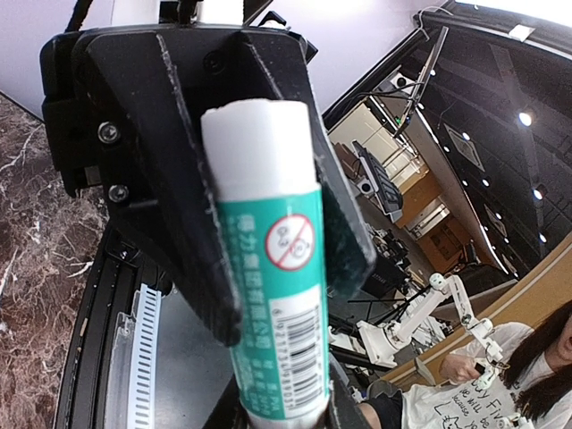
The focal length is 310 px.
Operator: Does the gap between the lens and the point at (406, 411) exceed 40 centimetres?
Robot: yes
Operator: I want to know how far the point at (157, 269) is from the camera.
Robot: about 51.9 centimetres
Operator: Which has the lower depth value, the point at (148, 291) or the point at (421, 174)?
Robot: the point at (148, 291)
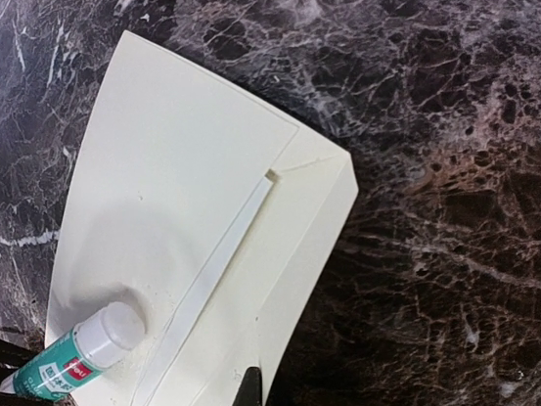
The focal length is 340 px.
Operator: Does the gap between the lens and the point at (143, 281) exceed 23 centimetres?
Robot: no
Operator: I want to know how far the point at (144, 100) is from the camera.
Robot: about 12.1 centimetres
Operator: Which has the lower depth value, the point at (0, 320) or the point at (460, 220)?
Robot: the point at (460, 220)
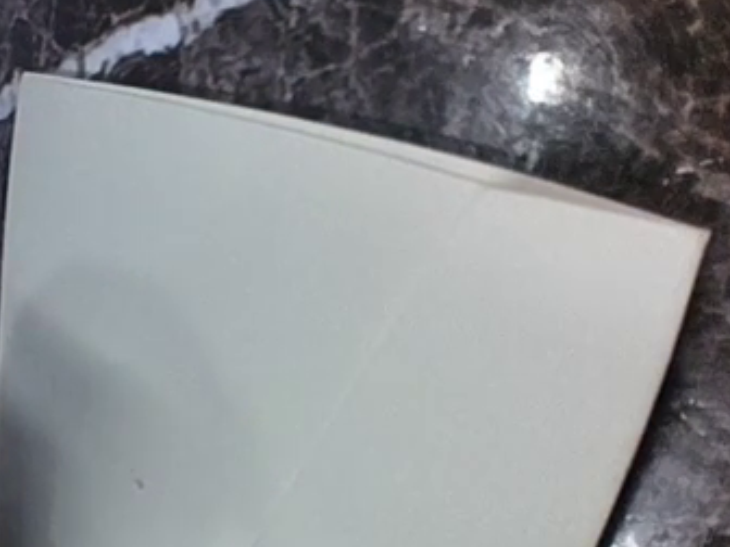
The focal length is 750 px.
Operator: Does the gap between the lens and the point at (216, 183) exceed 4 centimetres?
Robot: yes
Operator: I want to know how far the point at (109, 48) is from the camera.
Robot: about 10.1 centimetres
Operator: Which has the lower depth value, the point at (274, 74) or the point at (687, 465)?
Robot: the point at (687, 465)
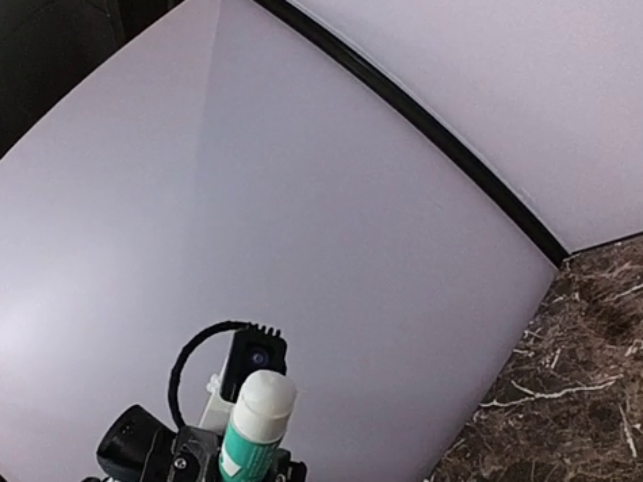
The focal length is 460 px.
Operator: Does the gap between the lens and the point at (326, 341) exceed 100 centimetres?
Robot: no
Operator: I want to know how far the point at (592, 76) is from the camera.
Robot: about 56.7 centimetres
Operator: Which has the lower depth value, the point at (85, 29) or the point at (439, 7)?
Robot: the point at (439, 7)
